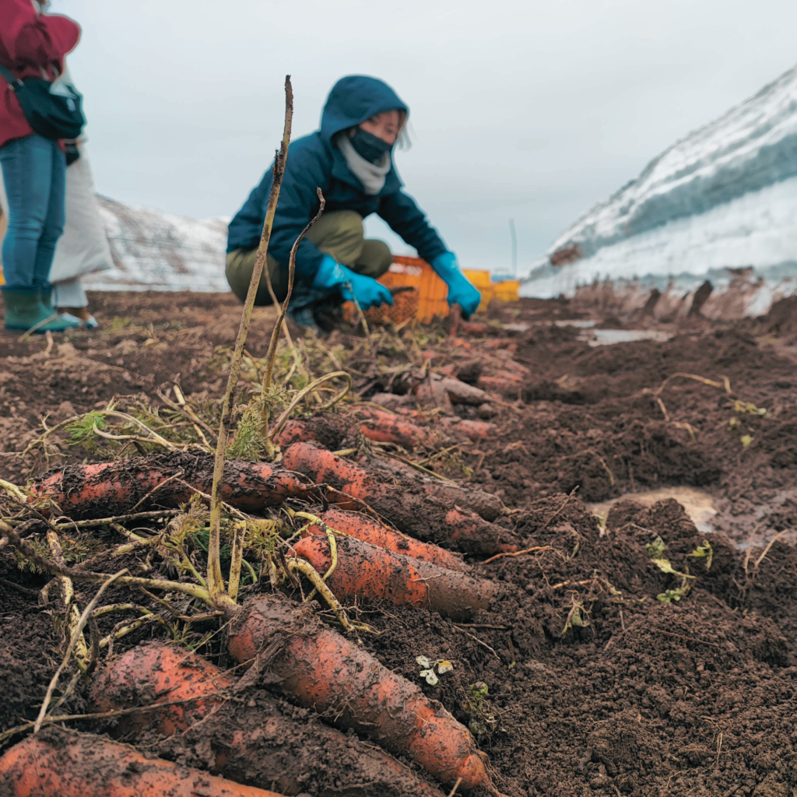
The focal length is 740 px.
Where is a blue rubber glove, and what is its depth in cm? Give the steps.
Position in the image: (356, 280)
Endpoints: (318, 269), (392, 303)
Apparent size = sqrt((392 - 318)^2 + (303 - 269)^2) = 81 px
True size ≈ 27.2 cm
Depth = focal length * true size / apparent size = 740 * 27.2 / 81 = 248.5 cm
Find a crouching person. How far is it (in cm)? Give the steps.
Position in the image: (345, 209)
Endpoints: (305, 322), (382, 83)
Apparent size = sqrt((382 - 305)^2 + (322 - 83)^2) = 251 px
True size ≈ 87.3 cm
Depth = focal length * true size / apparent size = 740 * 87.3 / 251 = 257.4 cm
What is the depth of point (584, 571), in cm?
137.1
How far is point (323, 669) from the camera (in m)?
1.10
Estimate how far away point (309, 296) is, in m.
2.64
